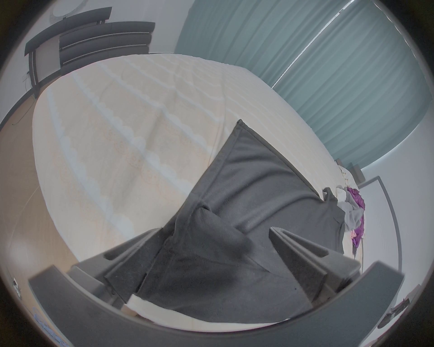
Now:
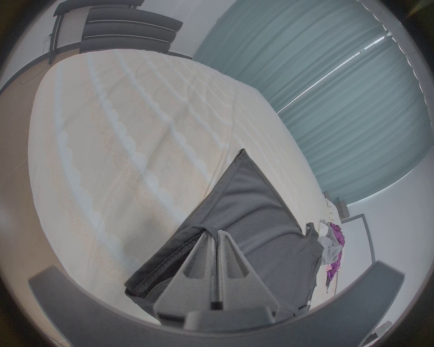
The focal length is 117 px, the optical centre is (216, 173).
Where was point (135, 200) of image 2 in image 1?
[139, 178]
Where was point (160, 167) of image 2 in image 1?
[159, 145]
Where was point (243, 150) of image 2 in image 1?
[240, 120]
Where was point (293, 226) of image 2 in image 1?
[309, 191]
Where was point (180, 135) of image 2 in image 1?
[173, 117]
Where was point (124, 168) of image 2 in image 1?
[125, 152]
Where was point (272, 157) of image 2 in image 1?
[273, 126]
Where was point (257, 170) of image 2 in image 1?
[258, 138]
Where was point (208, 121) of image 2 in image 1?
[199, 101]
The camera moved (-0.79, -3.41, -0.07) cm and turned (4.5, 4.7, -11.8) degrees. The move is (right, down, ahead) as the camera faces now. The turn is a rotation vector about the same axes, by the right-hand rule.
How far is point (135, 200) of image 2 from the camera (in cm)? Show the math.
Same point in image 1: (139, 178)
Lens distortion: too large to triangulate
Depth: about 11.2 cm
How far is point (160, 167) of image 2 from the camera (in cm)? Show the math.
Same point in image 1: (159, 145)
Lens distortion: too large to triangulate
Depth: about 14.5 cm
